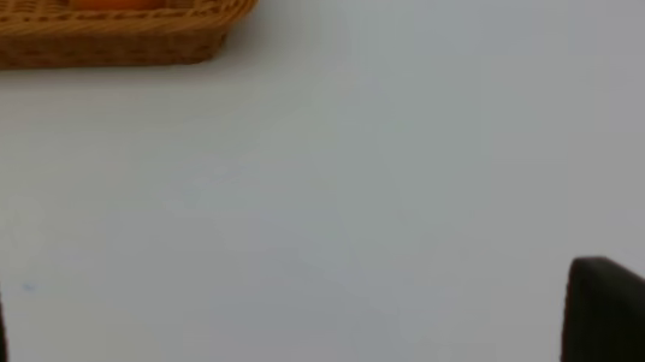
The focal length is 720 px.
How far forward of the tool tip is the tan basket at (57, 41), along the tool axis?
39.0 cm

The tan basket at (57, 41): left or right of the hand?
left

